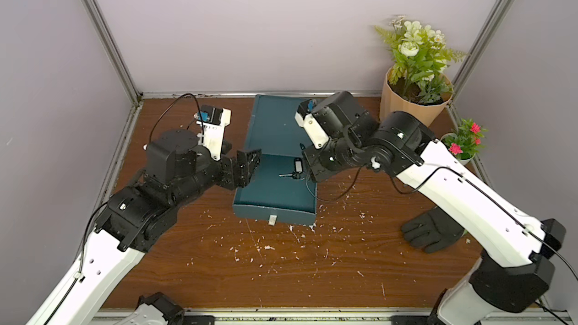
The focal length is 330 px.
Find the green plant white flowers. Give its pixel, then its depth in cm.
(421, 54), 91.5 cm
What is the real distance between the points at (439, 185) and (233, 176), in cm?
31.8
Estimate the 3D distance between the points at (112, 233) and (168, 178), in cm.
9.7
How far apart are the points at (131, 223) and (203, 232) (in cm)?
49.8
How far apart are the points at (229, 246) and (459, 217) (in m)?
0.60
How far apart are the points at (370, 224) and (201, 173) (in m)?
0.57
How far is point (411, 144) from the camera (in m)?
0.45
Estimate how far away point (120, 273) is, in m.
0.44
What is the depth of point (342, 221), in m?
0.92
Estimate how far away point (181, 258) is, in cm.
87.2
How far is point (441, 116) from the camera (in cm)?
103.6
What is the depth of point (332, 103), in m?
0.49
